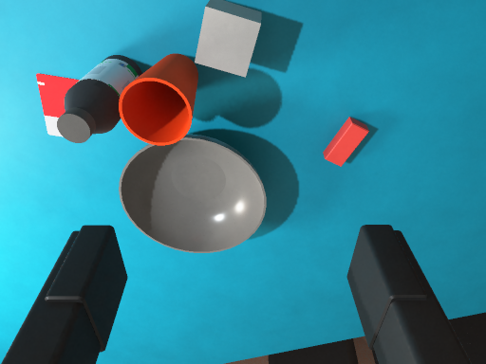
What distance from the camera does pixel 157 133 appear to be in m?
0.37

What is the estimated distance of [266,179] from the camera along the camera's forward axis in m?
0.51

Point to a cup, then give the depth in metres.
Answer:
[161,102], 0.406 metres

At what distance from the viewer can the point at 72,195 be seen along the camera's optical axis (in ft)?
1.79

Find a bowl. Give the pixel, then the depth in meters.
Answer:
(193, 194), 0.528 meters

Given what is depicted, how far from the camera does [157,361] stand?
0.83m

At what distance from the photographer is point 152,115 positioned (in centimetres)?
38.4

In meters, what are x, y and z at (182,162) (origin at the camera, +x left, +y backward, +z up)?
(0.084, -0.495, 0.027)

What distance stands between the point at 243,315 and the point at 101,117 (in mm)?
513

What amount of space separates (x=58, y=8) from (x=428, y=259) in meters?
0.64

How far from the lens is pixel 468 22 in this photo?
0.38 meters

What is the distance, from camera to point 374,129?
45.6 cm

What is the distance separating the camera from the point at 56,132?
0.48 meters

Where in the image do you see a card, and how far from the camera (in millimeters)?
[53, 99], 451 millimeters

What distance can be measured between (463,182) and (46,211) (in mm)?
629

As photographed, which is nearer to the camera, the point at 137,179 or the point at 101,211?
the point at 137,179

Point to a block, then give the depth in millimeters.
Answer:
(228, 37), 346 millimeters

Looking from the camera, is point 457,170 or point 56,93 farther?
point 457,170

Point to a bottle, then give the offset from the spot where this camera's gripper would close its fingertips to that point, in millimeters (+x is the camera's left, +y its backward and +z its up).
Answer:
(96,99), offset (138, -225, 101)

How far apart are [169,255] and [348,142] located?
357mm

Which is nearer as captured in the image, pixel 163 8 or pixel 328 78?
pixel 163 8

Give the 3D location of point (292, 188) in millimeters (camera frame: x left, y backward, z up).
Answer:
(-73, -517, -9)
